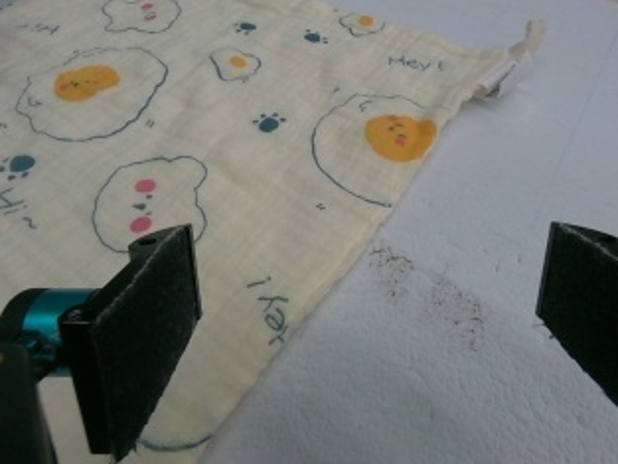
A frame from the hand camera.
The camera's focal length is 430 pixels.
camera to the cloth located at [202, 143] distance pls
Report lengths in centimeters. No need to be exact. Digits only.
21
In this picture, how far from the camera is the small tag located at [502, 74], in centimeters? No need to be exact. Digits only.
24
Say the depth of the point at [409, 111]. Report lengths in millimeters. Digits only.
222
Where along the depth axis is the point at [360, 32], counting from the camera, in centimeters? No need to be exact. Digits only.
27
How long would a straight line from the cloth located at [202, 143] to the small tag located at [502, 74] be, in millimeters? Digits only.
170
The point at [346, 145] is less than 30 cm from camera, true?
Yes
